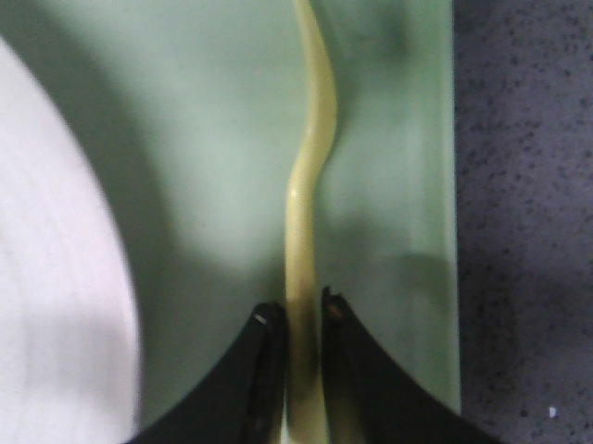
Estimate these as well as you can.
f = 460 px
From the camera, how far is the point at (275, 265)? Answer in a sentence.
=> It's about 12.9 cm away.
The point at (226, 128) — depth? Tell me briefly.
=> Maybe 12.7 cm.
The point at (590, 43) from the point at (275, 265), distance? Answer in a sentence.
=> I'd say 11.3 cm.
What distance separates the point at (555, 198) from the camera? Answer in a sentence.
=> I'd estimate 13.5 cm.
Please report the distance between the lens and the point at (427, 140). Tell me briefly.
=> 12.8 cm.
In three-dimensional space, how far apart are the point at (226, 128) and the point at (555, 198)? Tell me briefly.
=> Somewhere around 9.8 cm.
